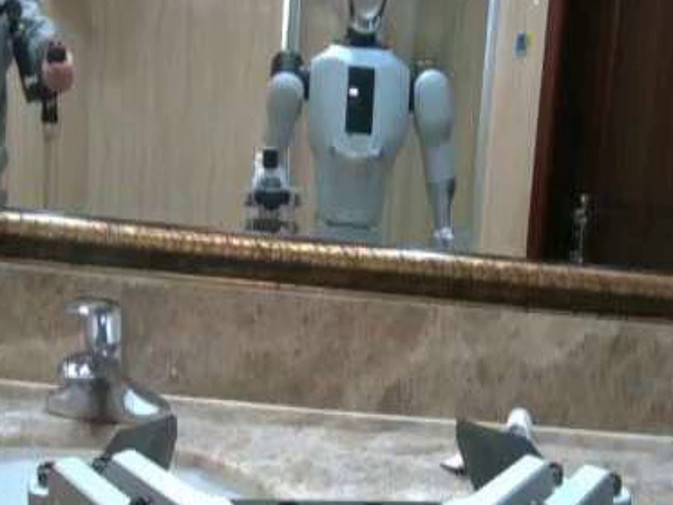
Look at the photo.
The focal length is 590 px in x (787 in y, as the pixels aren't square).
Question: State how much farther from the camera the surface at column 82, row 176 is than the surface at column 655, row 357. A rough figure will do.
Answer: approximately 7 ft

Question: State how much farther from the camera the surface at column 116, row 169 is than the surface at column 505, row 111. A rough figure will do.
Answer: approximately 2 ft

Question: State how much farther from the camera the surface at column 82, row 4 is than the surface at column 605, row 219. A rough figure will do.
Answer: approximately 3 ft

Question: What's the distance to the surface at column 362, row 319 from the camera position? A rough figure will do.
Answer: approximately 3 ft

